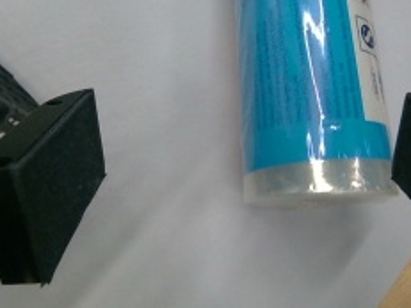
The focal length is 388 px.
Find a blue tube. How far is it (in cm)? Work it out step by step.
Location: (308, 52)
Opposite edges: (240, 57), (376, 52)
Span in pixels = sqrt((376 - 240)**2 + (57 - 52)**2) = 136 px
True span ~ 5.4 cm
Depth = focal length * true span / span in pixels = 388 * 5.4 / 136 = 15.4 cm
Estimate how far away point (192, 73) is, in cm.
20.3
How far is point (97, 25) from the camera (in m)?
0.21
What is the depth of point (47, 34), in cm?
20.2
